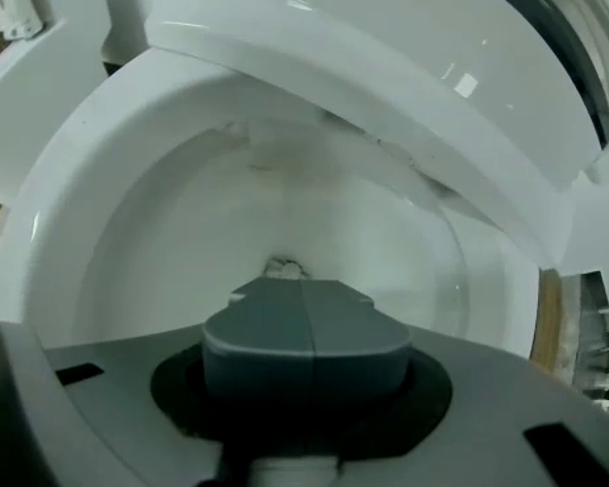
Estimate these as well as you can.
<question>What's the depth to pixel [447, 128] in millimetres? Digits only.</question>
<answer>87</answer>
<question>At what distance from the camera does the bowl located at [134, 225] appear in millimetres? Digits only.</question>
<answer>127</answer>
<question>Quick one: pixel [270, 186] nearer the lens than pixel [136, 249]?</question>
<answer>no</answer>
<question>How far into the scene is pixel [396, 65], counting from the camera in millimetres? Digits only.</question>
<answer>76</answer>
